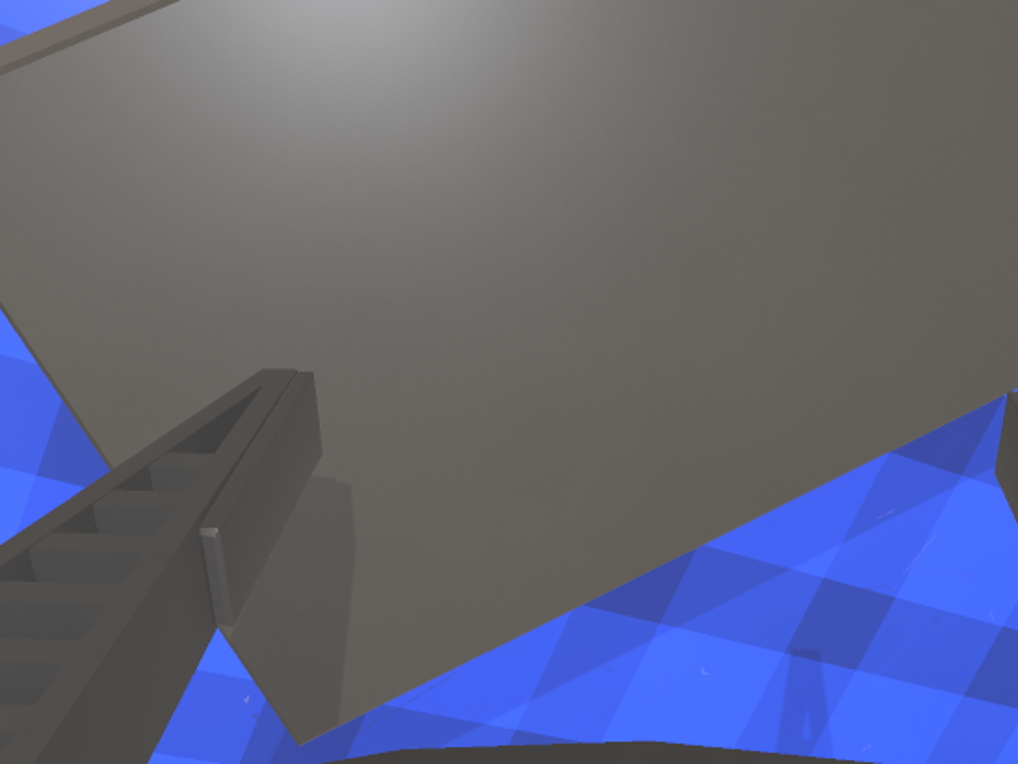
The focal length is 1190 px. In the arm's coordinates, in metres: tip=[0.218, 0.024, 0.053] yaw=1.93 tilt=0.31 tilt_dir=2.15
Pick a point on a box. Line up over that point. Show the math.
Box: pixel (543, 222)
Going straight down, the gripper lands at: (583, 309)
Gap right in the image: about -0.005 m
Gap up in the image: about 0.013 m
Image right, in the arm's axes = (cos(yaw), sin(yaw)) = (cos(1.93), sin(1.93)) = (-0.352, 0.936)
Image up, in the arm's axes = (-sin(yaw), cos(yaw)) = (-0.936, -0.352)
Move = gap right * image right + gap up * image up = -0.005 * (-0.352, 0.936) + 0.013 * (-0.936, -0.352) = (-0.010, -0.009) m
Target = tip + move = (0.218, 0.024) + (-0.010, -0.009) = (0.208, 0.015) m
Distance to move = sqrt((-0.010)^2 + (-0.009)^2) = 0.013 m
Lined up before the move (within 0.02 m)? 0.013 < 0.02, so yes
